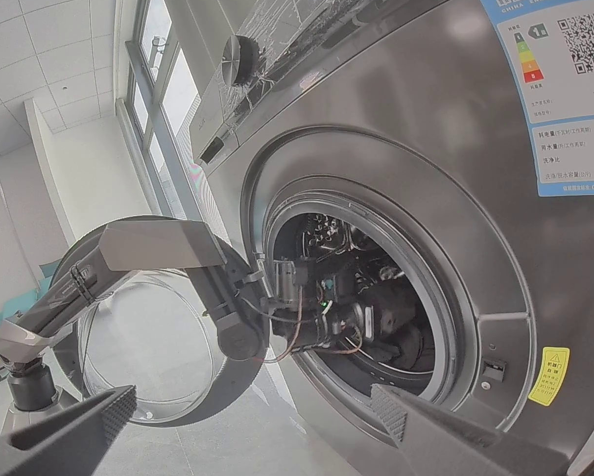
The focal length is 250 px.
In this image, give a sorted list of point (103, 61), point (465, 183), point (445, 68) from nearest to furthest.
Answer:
point (445, 68), point (465, 183), point (103, 61)

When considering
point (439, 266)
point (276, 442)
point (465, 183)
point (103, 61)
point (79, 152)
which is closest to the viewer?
point (465, 183)

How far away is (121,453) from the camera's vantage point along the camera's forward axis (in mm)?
567

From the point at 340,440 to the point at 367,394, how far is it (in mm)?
248

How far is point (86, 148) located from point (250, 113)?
4.086 meters

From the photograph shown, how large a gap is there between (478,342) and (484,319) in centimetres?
2.4

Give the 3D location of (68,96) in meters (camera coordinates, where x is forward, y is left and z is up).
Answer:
(2.237, 2.833, 1.937)

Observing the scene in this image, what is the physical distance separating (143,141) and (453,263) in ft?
12.571

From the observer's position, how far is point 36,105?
1968 millimetres

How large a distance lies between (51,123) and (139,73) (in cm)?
181.5

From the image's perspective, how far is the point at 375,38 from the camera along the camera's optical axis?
0.476 feet

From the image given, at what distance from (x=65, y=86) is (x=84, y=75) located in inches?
10.96

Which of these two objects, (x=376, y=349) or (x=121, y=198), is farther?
(x=121, y=198)

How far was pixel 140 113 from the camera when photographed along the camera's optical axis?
2857 millimetres

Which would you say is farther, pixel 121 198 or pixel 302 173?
pixel 121 198

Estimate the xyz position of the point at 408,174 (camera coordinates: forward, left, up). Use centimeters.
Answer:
(18.1, -8.2, 4.6)

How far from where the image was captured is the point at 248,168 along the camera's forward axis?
35.4cm

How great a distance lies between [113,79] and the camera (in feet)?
8.193

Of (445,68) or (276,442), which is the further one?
(276,442)

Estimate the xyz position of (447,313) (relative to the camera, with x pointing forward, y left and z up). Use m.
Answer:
(0.193, -0.127, -0.060)

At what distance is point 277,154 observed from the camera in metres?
0.295

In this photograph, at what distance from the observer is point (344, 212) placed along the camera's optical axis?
246 mm

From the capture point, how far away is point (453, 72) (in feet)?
0.402
